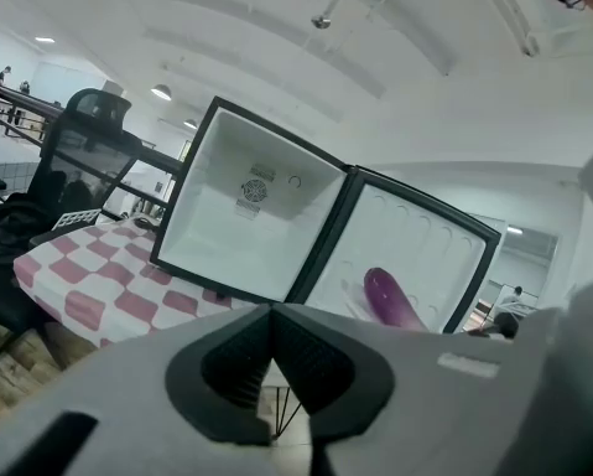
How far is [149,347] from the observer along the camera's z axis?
0.057 meters

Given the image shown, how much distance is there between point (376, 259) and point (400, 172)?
267.1cm

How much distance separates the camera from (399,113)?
2.507m

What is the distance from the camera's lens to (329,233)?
1.600 ft

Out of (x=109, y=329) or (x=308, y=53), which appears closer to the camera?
(x=109, y=329)

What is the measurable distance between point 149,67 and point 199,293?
227.41 inches

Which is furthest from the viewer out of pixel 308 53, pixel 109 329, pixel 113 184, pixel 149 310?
pixel 308 53

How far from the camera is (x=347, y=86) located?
9.434 ft

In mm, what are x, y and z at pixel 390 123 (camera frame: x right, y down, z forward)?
(1627, -1837, 2675)

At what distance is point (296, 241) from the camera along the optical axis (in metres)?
0.630

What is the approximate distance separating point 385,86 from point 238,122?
12.091ft

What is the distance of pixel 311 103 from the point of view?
11.272 feet

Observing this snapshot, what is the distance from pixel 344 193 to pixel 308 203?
0.177 m

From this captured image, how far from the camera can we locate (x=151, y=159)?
2.196 feet

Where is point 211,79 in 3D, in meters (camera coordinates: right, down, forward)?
(-1.840, -3.611, 3.091)

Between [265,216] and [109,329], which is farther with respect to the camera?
[265,216]

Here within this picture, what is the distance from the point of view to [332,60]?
93.96 inches

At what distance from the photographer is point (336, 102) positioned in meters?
3.315

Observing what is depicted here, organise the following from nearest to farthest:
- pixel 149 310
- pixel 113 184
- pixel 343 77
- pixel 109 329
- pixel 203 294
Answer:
pixel 109 329
pixel 149 310
pixel 203 294
pixel 113 184
pixel 343 77

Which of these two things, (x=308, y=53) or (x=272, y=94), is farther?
(x=272, y=94)

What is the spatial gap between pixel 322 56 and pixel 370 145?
1.762 m

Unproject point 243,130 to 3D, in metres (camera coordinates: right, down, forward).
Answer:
(-0.138, -0.290, 0.441)

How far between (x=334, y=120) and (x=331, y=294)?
439.7 centimetres
